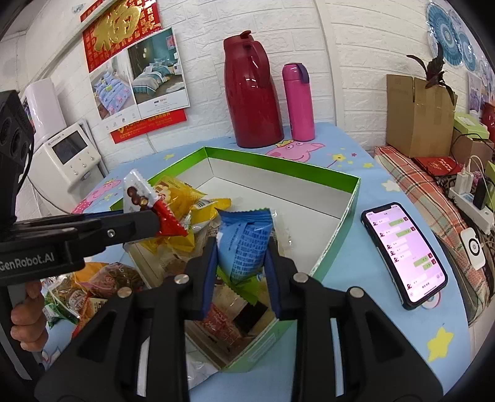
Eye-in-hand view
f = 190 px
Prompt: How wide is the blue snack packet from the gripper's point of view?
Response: About 2.9 centimetres, judging by the image.

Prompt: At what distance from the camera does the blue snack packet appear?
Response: Maybe 10.1 centimetres.

